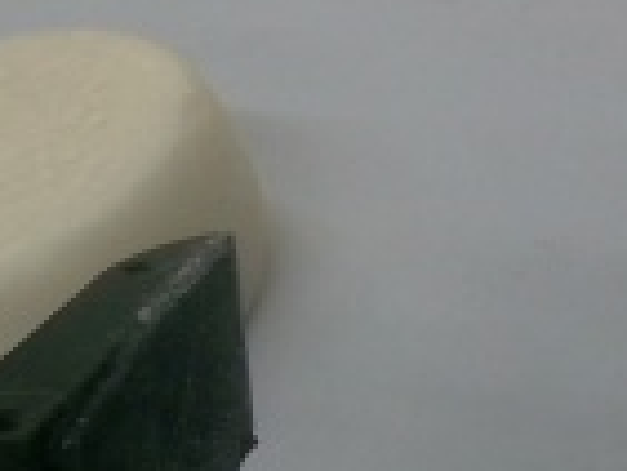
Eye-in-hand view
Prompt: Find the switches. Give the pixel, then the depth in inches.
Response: The camera can't see the switches from here.

